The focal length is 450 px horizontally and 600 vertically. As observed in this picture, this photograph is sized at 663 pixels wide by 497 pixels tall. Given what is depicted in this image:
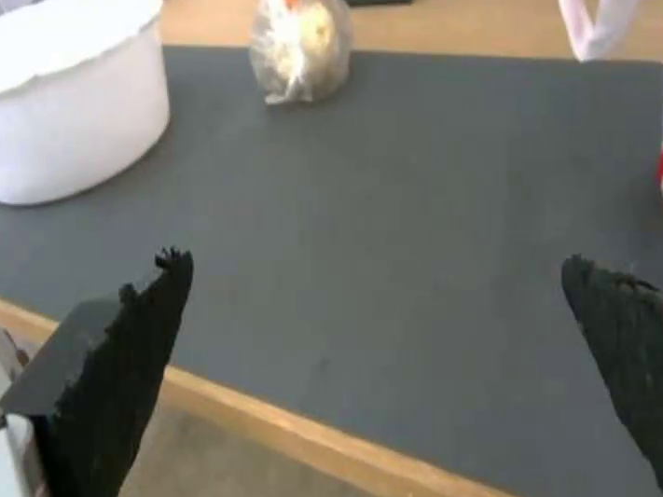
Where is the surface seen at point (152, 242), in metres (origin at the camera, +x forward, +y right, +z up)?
(0.394, -0.153, 0.003)

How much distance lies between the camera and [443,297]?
30.9 cm

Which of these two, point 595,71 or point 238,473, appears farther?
point 238,473

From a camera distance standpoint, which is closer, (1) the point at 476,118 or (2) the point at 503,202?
(2) the point at 503,202

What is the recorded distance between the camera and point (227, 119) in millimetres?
517

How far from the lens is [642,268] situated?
0.981 ft

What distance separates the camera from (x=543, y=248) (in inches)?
12.80

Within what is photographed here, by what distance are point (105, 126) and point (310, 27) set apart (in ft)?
0.691

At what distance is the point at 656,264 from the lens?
298 millimetres

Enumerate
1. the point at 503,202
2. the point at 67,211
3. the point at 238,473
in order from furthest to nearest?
the point at 238,473 → the point at 67,211 → the point at 503,202

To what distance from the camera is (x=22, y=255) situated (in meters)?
0.411

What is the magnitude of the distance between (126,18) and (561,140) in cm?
48.2

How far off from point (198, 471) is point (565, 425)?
1.153 m

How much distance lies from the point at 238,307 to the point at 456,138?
0.780 ft

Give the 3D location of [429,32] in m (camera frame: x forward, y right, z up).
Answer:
(0.598, 0.129, 0.212)

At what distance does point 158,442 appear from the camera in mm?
1285

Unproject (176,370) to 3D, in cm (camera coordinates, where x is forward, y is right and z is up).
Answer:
(29.9, -10.2, -6.0)

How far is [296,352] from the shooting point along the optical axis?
29.8 centimetres

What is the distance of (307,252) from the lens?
1.177 ft

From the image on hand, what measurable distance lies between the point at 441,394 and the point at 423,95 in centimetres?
29.5

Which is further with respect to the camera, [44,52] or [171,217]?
[44,52]

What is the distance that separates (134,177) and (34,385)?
420 mm

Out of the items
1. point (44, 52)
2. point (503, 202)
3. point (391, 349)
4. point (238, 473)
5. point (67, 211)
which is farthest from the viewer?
point (238, 473)
